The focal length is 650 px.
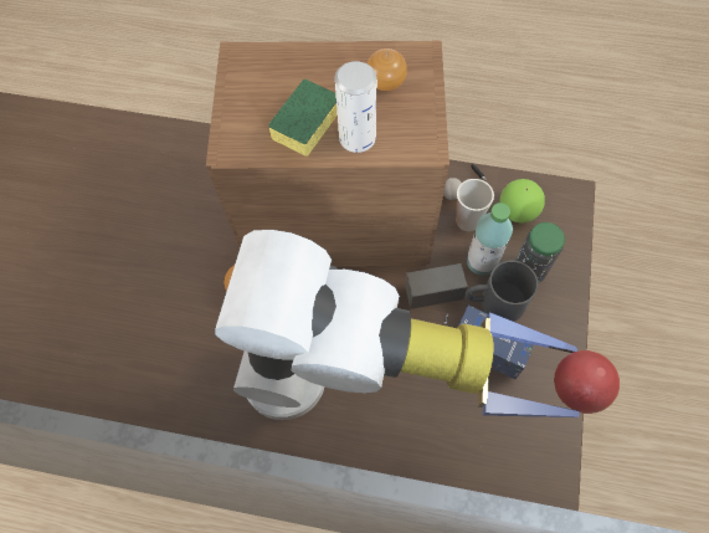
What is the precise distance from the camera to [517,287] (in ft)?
3.931

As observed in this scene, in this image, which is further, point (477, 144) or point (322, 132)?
point (477, 144)

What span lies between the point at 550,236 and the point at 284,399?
51.7 centimetres

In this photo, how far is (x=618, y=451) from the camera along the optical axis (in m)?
1.853

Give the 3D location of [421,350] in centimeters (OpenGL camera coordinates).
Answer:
(7.9, -10.0, -76.2)

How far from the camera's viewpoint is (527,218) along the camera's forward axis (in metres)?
1.211

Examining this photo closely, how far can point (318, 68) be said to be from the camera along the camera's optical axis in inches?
39.21

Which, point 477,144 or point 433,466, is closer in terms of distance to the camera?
point 433,466

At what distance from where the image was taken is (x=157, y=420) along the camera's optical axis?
111.6 centimetres

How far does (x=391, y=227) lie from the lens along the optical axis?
3.565 ft

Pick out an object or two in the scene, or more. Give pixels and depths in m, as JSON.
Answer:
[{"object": "mug", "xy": [509, 288], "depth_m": 1.198}, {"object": "bottle", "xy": [489, 240], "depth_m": 1.091}, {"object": "can", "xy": [356, 106], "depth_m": 0.832}, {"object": "jar", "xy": [541, 249], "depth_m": 1.083}]

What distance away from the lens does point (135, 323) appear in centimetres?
119.1

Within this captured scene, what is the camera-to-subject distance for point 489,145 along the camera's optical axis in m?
2.299

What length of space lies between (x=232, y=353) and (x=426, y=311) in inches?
14.15

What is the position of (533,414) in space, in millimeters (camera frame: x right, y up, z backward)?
(216, -178, -777)

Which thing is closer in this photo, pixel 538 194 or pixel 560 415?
pixel 560 415

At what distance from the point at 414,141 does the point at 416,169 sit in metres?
0.045

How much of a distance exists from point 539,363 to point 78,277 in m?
0.868
